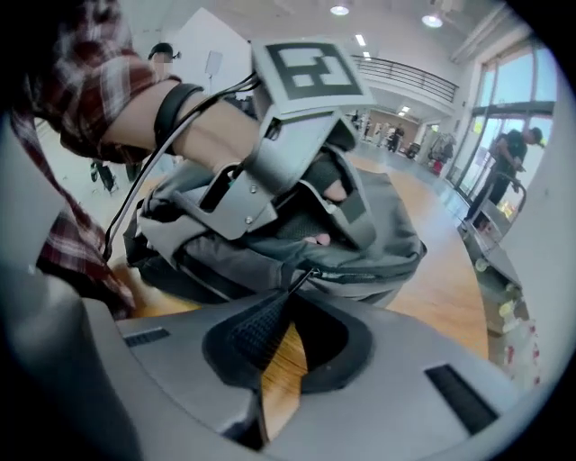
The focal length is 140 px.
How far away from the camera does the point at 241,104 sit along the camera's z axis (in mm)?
2533
